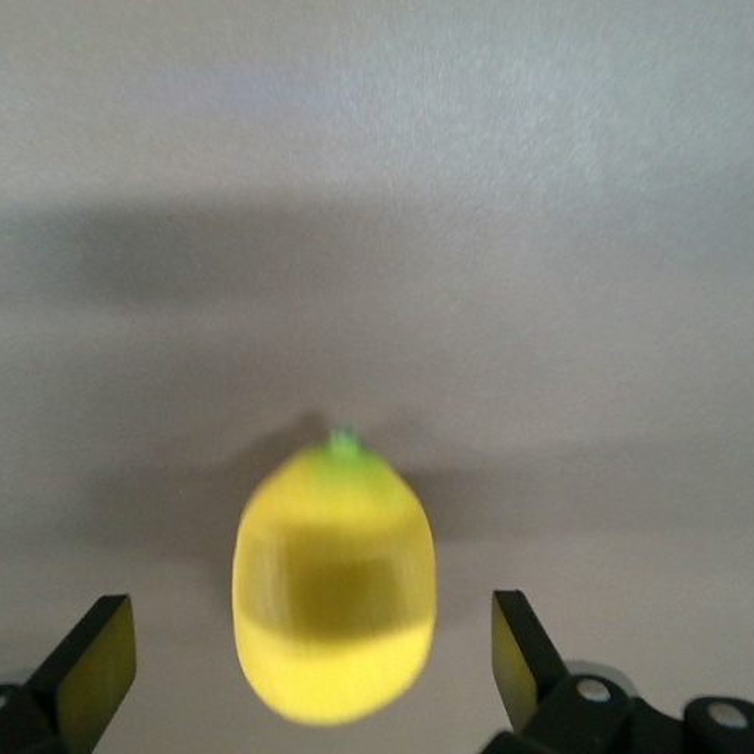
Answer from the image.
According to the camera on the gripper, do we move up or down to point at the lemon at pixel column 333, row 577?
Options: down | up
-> up
